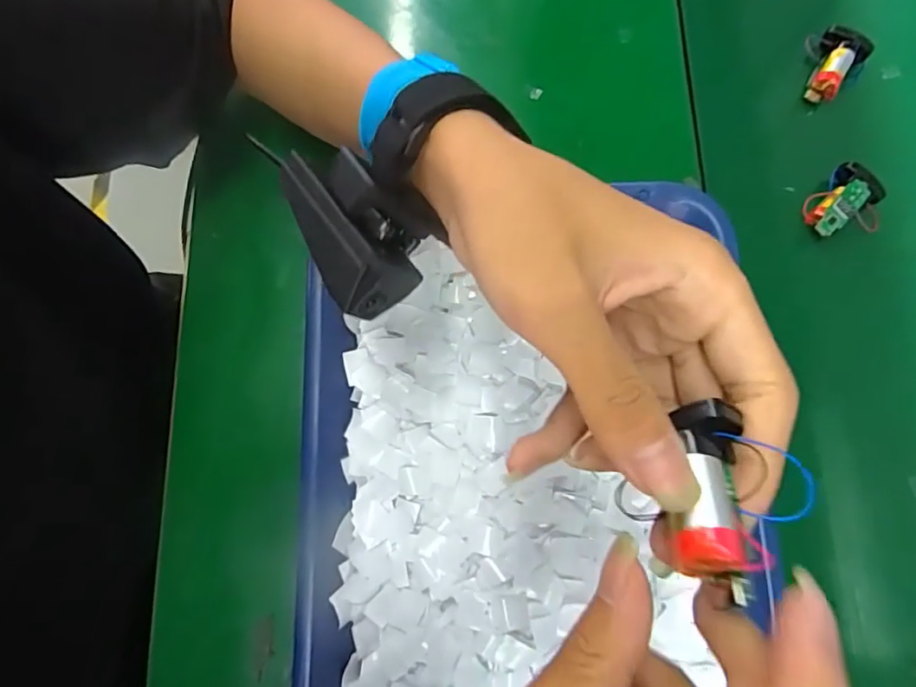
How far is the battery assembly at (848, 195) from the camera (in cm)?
36.4
